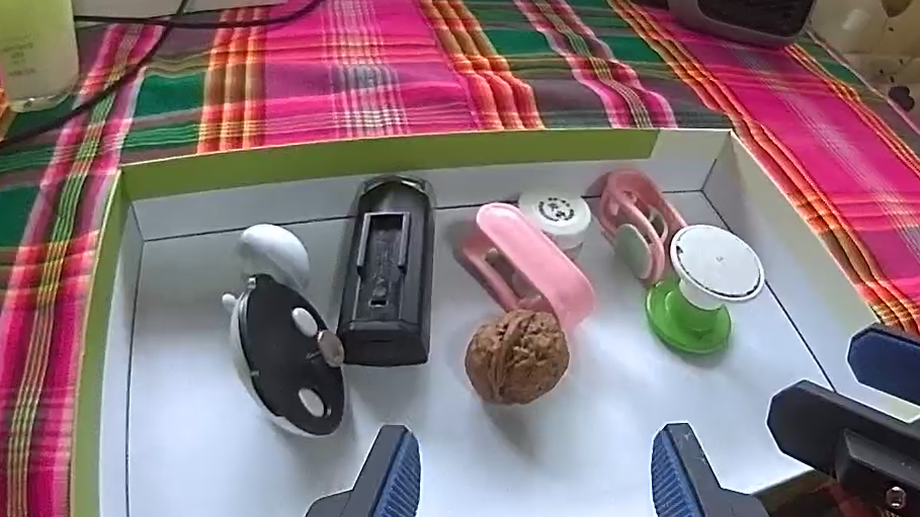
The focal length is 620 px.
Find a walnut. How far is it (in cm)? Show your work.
Position in the image: (517, 357)
Opposite edges: (471, 382), (564, 333)
Span in pixels = sqrt((564 - 471)^2 + (382 - 333)^2) = 105 px
Actual span: about 3.0 cm
Depth = focal length * actual span / span in pixels = 620 * 3.0 / 105 = 17.7 cm
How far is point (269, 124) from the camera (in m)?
0.253
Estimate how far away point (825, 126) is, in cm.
36.9
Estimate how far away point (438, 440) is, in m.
0.173
